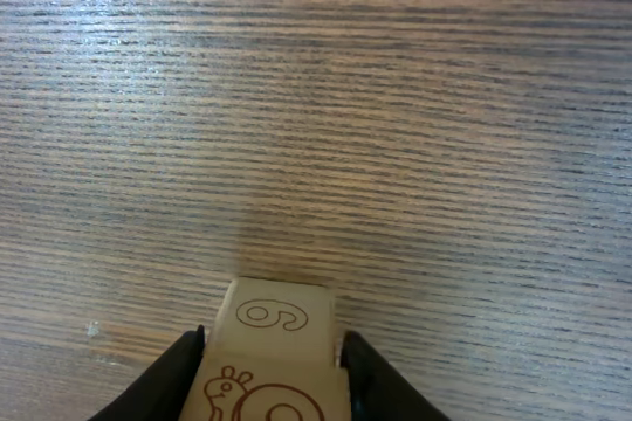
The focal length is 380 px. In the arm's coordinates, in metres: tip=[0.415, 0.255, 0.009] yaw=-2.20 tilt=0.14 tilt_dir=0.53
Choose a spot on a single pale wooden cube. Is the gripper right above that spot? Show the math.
Single pale wooden cube: pixel (279, 339)
Where the gripper would land: (281, 301)
Offset right in the image ≈ 0.002 m
Offset up in the image ≈ 0.009 m, after correcting for the viewing angle (in raw pixels, the point is below the landing spot)
Image right, in the arm's axes = (cos(yaw), sin(yaw)) = (cos(-2.20), sin(-2.20)) = (-0.589, -0.808)
Image up, in the arm's axes = (-sin(yaw), cos(yaw)) = (0.808, -0.589)
Move = offset right × image right + offset up × image up = 0.002 × (-0.589, -0.808) + 0.009 × (0.808, -0.589) = (0.006, -0.007) m
Target = tip + move = (0.415, 0.255) + (0.006, -0.007) = (0.421, 0.248) m
Length of the move = √(0.006² + (-0.007)²) = 0.009 m
Lined up (within 0.02 m)? 0.009 < 0.02, so yes
